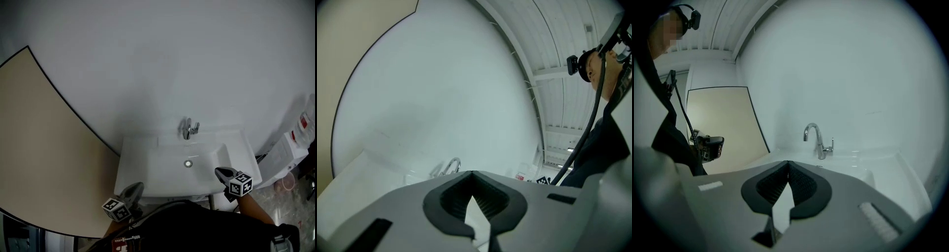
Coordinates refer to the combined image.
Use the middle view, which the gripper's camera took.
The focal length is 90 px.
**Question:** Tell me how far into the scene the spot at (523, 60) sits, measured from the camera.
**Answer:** The camera is 45.2 inches from the spot at (523, 60).

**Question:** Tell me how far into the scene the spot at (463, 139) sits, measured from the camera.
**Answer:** The camera is 27.2 inches from the spot at (463, 139).

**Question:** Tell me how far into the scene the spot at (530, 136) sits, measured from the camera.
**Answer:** The camera is 74.5 inches from the spot at (530, 136).

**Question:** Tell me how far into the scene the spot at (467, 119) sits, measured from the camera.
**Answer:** The camera is 27.8 inches from the spot at (467, 119).

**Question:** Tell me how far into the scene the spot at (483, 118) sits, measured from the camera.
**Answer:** The camera is 32.3 inches from the spot at (483, 118).

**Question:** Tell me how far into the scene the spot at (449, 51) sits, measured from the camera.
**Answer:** The camera is 21.8 inches from the spot at (449, 51).

